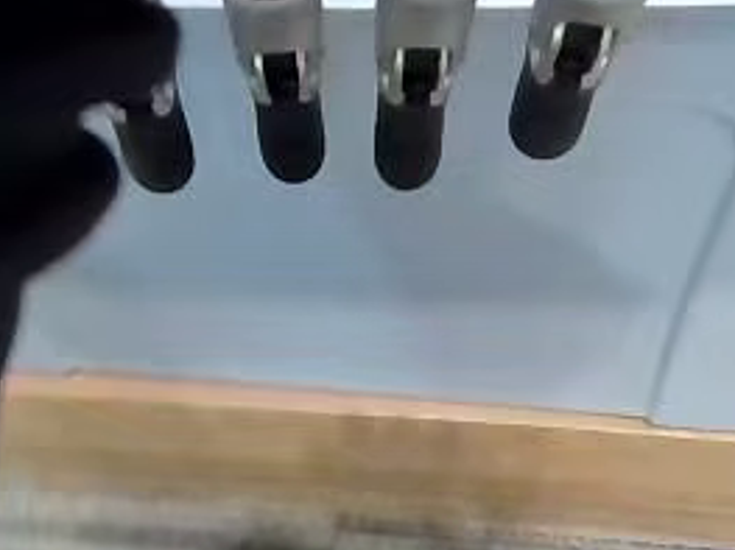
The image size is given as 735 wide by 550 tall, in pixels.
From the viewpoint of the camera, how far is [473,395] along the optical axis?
16.65 inches

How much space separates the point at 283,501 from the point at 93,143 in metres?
0.570

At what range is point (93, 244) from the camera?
0.319 m

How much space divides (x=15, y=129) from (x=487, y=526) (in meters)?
0.585

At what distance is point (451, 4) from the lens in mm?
121

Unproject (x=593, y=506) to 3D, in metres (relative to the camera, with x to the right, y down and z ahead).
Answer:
(0.137, 0.142, 0.546)

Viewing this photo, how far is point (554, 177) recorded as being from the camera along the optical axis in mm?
264

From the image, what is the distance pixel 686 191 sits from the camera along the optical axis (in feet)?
0.861

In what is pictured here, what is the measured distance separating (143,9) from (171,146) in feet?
0.361

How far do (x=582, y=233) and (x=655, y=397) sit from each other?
0.145 metres

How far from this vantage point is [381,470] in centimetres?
52.2

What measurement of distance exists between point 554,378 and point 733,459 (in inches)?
4.65

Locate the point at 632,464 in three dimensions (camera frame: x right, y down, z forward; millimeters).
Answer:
(138, 100, 473)

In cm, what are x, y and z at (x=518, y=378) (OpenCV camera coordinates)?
(6.7, 4.7, 40.0)

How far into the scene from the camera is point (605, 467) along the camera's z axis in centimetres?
47.8

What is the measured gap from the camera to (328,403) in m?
0.443

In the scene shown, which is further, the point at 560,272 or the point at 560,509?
the point at 560,509

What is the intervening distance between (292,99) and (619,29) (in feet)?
0.169

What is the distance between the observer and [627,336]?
1.150 ft
